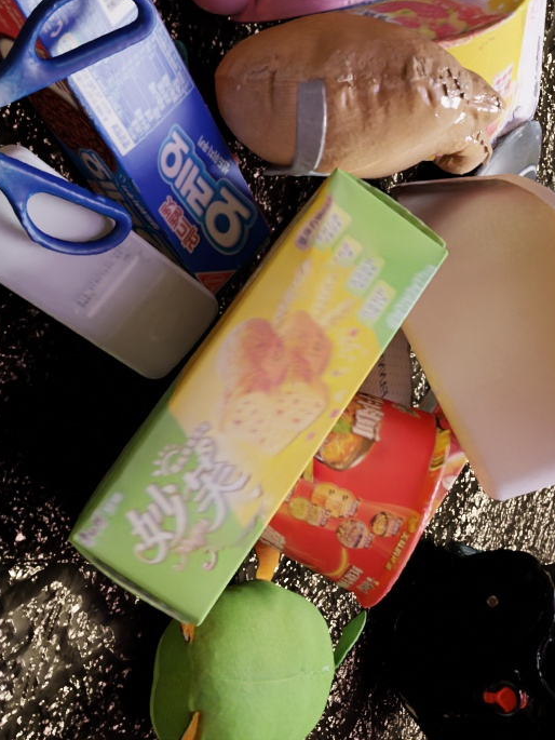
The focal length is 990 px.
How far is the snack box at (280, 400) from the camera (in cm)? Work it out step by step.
Edge pixels: (390, 198), (125, 590)
Actual size ≈ 24.2 cm
Size in pixels = √((390 - 125)² + (590 - 198)²) = 473 px
Distance = focal length · actual size / size in pixels = 990 · 24.2 / 473 = 50.7 cm
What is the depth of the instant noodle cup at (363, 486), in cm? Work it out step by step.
Edge pixels: (439, 411), (330, 580)
Actual size ≈ 13.2 cm
Size in pixels = √((439 - 330)² + (580 - 411)²) = 201 px
Distance = focal length · actual size / size in pixels = 990 · 13.2 / 201 = 65.0 cm
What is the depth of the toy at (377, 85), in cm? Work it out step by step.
Edge pixels: (215, 78), (504, 113)
Actual size ≈ 16.1 cm
Size in pixels = √((504 - 215)² + (113 - 78)²) = 291 px
Distance = focal length · actual size / size in pixels = 990 · 16.1 / 291 = 54.8 cm
